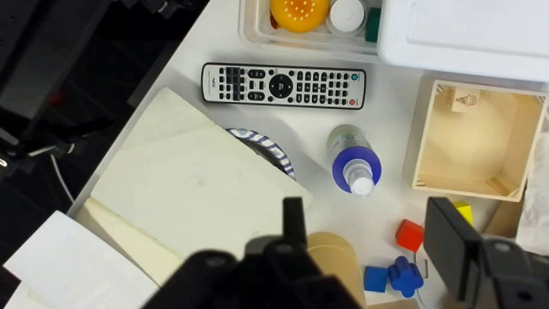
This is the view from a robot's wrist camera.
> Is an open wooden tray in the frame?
Yes.
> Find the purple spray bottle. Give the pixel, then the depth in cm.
(357, 161), 45.4 centimeters
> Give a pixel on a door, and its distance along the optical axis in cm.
This photo doesn't show any door.
